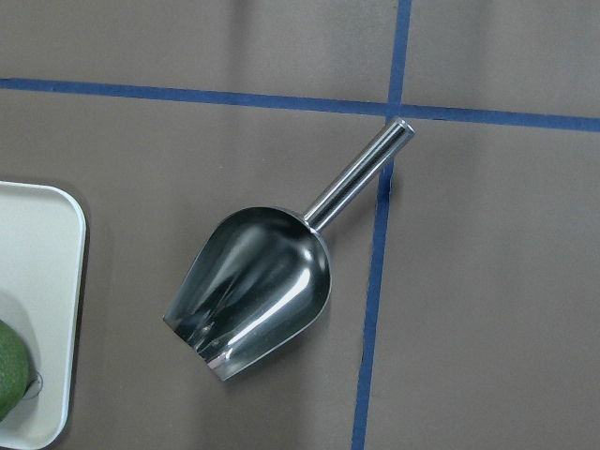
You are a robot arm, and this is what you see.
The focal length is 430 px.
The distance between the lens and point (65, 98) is 0.369 meters.
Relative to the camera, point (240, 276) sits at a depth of 0.324 meters.
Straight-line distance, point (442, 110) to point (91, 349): 0.349 meters.
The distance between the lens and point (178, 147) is 0.358 meters.
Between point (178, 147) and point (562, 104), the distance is 0.300 meters.
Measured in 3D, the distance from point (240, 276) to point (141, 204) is 0.111 meters.
